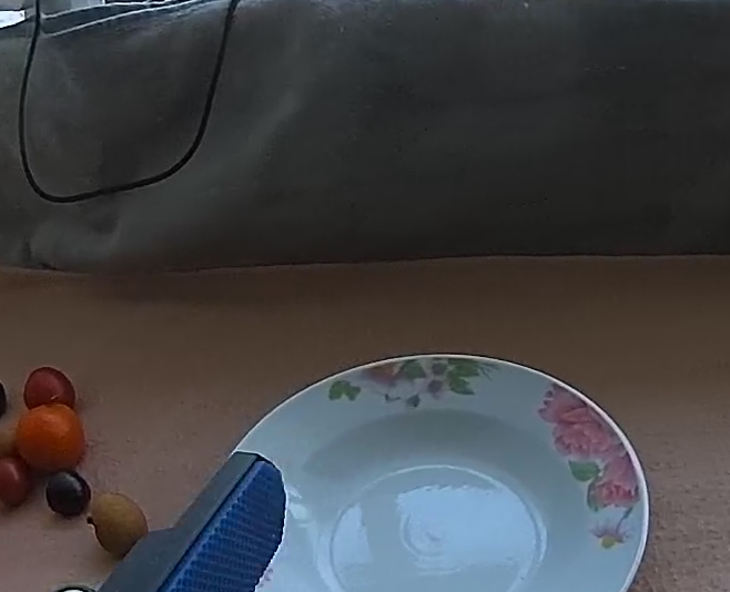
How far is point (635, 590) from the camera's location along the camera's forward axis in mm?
239

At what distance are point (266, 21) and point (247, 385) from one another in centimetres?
21.1

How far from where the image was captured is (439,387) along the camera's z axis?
33.1 cm

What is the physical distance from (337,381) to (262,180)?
14.4cm

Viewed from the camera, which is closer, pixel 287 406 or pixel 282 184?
pixel 287 406

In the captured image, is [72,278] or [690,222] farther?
[72,278]

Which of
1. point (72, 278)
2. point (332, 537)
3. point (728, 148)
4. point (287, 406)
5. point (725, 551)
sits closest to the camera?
point (725, 551)

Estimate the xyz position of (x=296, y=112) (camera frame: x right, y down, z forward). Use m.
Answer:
(-0.043, -0.106, 0.393)

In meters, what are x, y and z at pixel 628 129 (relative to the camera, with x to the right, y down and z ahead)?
(0.149, -0.098, 0.366)

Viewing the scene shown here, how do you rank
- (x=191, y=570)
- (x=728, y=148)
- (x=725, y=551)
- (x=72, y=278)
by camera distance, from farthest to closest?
1. (x=72, y=278)
2. (x=728, y=148)
3. (x=725, y=551)
4. (x=191, y=570)

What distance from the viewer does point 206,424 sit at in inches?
14.59

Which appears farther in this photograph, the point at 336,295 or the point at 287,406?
the point at 336,295

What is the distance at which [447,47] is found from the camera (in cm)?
36.1

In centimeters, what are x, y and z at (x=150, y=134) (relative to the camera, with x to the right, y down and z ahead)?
(-14.7, -10.2, 43.2)

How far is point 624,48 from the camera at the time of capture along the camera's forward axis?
0.34m

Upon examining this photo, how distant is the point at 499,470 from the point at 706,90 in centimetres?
24.2

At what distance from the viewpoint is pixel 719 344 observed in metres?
0.34

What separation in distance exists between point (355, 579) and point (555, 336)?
185 millimetres

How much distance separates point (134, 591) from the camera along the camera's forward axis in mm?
82

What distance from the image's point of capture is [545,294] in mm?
406

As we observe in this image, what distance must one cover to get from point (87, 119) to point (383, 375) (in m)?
0.27

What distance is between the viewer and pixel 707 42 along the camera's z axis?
32.8 centimetres

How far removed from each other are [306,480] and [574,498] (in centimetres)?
12.1
